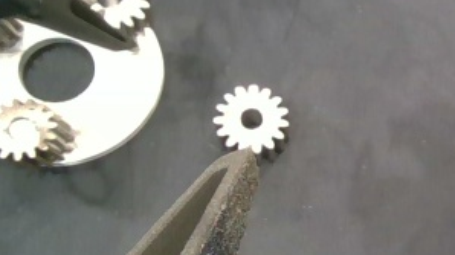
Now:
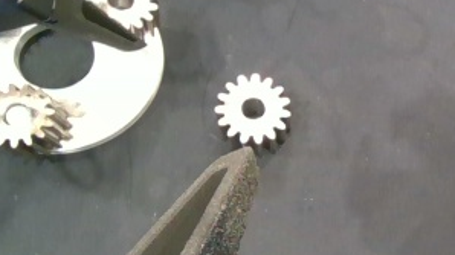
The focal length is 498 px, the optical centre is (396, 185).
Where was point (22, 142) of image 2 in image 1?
[25, 155]
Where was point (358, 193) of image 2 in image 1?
[356, 200]
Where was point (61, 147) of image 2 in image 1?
[64, 159]
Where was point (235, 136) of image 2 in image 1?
[234, 146]
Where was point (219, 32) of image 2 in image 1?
[217, 45]
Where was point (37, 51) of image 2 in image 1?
[40, 65]
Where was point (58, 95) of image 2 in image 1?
[60, 108]
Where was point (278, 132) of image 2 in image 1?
[277, 141]
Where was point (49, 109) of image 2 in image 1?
[52, 122]
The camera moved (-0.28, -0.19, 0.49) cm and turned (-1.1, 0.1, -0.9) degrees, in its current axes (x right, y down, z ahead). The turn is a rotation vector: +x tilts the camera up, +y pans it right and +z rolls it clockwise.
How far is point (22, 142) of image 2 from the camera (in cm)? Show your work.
Match in image 1: (25, 155)
Lens distortion: too large to triangulate
Depth by eye ≈ 31.5 cm
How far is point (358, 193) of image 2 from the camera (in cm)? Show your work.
Match in image 1: (356, 200)
Lens distortion: small
Without the rotation = (356, 200) rotated by (1.1, -0.1, 0.9) degrees = (355, 190)
Shift in x = 355 - 358 = -3 px, too small to triangulate
Depth by eye ≈ 37.0 cm
